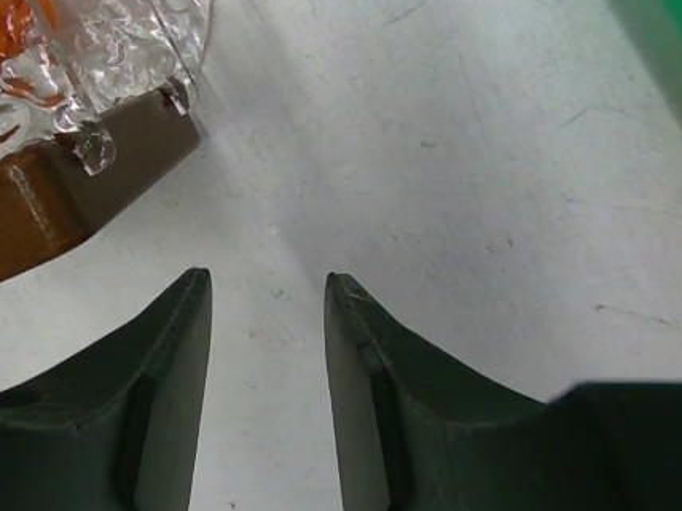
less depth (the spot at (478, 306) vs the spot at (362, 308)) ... the spot at (362, 308)
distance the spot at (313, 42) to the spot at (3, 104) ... 0.088 meters
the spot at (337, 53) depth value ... 0.168 meters
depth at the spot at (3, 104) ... 0.104 meters
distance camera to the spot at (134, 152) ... 0.130 meters
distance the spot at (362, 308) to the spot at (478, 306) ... 0.086 meters
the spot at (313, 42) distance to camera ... 0.167 meters
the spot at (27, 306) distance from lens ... 0.205 meters
